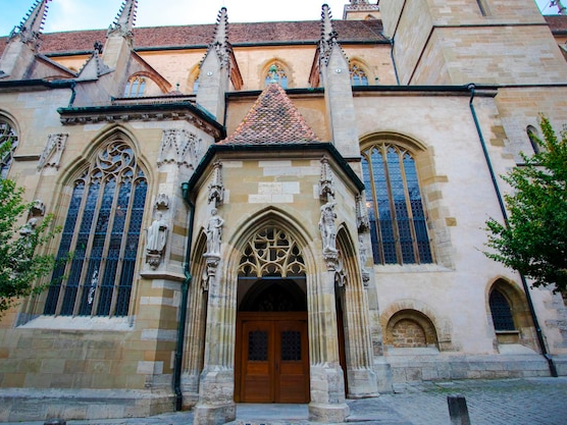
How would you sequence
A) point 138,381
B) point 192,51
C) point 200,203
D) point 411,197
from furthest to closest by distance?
point 192,51, point 411,197, point 200,203, point 138,381

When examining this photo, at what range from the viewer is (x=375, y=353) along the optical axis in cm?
797

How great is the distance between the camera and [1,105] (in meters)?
9.71

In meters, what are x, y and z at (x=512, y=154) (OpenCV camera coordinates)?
(8.49, -2.16, 12.29)

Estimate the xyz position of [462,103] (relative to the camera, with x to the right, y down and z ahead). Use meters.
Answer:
(6.97, -4.26, 12.84)

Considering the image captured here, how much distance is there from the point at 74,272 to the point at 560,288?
10.6 m

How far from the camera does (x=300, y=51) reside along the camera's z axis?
67.3 ft

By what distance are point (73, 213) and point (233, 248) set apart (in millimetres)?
5082

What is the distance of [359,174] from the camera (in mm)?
9821

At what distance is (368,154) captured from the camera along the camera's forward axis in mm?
12257

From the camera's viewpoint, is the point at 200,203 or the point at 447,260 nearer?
the point at 200,203

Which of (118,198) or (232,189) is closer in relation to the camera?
(232,189)

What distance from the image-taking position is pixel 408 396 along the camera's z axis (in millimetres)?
7302

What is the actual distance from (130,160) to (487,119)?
1277 centimetres

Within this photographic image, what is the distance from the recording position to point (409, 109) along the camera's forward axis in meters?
12.6

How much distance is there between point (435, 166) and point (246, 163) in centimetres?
775

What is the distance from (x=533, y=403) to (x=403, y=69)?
1711cm

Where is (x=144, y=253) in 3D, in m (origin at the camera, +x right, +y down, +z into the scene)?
(-3.33, 0.97, 7.62)

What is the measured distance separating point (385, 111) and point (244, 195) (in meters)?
8.20

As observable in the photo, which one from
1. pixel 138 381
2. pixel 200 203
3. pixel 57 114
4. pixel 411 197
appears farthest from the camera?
pixel 411 197

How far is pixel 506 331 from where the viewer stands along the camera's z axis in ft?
32.3

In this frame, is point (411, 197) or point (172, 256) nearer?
point (172, 256)

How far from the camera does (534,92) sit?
1409 centimetres
